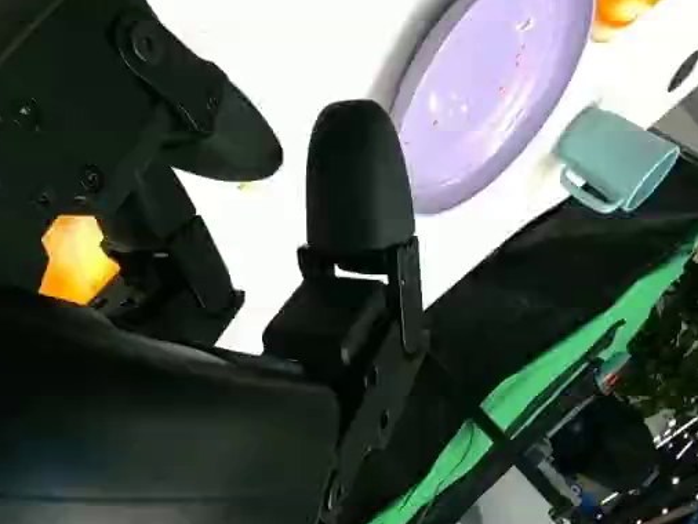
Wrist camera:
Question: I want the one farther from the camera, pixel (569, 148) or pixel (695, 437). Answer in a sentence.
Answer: Pixel (695, 437) lies farther out.

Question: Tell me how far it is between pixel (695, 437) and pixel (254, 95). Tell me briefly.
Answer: Best guess: 511.4 cm.

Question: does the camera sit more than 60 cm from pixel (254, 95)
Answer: No.

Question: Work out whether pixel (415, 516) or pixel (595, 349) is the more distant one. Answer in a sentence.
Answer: Pixel (595, 349) lies farther out.

